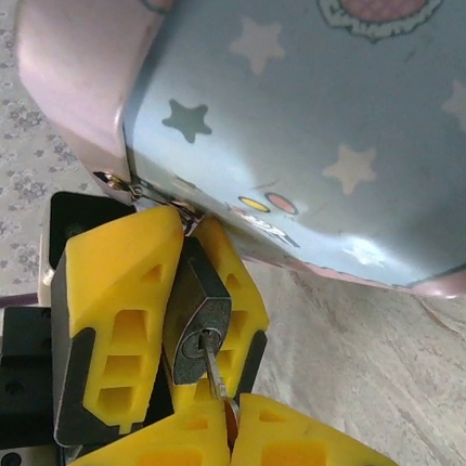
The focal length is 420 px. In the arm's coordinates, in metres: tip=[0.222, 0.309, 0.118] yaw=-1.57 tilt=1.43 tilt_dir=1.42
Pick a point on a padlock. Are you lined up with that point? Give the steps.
Padlock: pixel (196, 326)
Spot straight below the gripper: right of the image
Offset right in the image ≈ -0.020 m
Offset up in the image ≈ 0.014 m
Image right, in the arm's axes = (cos(yaw), sin(yaw)) = (cos(-1.57), sin(-1.57)) = (0.001, -1.000)
Image up, in the arm's axes = (-sin(yaw), cos(yaw)) = (1.000, 0.001)
Move = offset right × image right + offset up × image up = -0.020 × (0.001, -1.000) + 0.014 × (1.000, 0.001) = (0.014, 0.020) m
New position = tip + move = (0.222, 0.309) + (0.014, 0.020) = (0.236, 0.329) m
Distance to move = √(0.014² + 0.020²) = 0.024 m
Lined up (within 0.02 m)? 0.024 ≥ 0.02, so no
